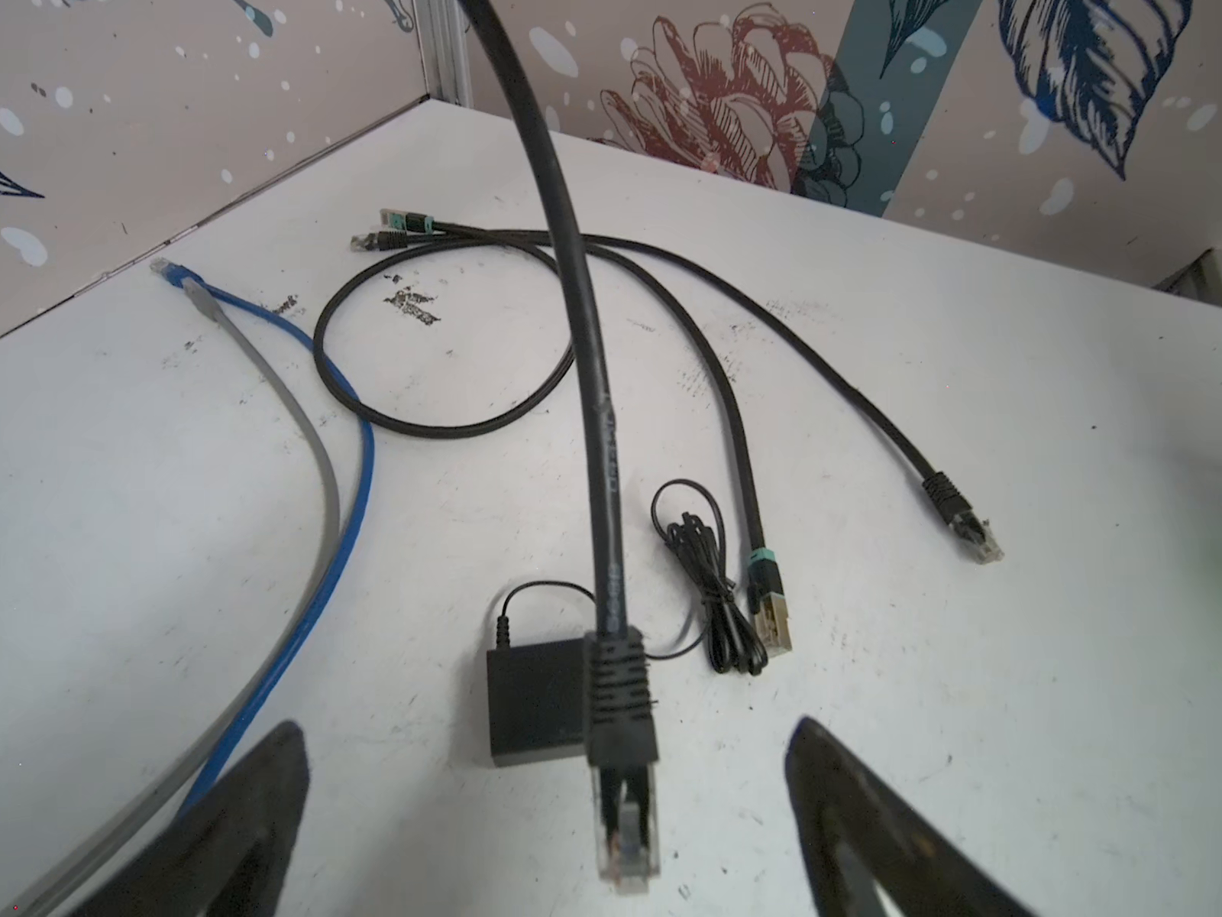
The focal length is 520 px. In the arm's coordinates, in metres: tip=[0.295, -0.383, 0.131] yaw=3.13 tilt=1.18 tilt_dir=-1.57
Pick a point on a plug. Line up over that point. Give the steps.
Plug: pixel (955, 513)
Going straight down, the gripper lands at: (546, 833)
Offset right in the image: about 0.199 m
Offset up in the image: about 0.115 m
Image right, in the arm's axes = (cos(yaw), sin(yaw)) = (cos(3.13), sin(3.13)) = (-1.000, 0.012)
Image up, in the arm's axes = (-sin(yaw), cos(yaw)) = (-0.012, -1.000)
Move = offset right * image right + offset up * image up = 0.199 * (-1.000, 0.012) + 0.115 * (-0.012, -1.000) = (-0.200, -0.113) m
Goal = tip + move = (0.295, -0.383) + (-0.200, -0.113) = (0.095, -0.496) m
Distance to move = sqrt((-0.200)^2 + (-0.113)^2) = 0.230 m
Already lined up (within 0.02 m)? 0.230 >= 0.02, so no
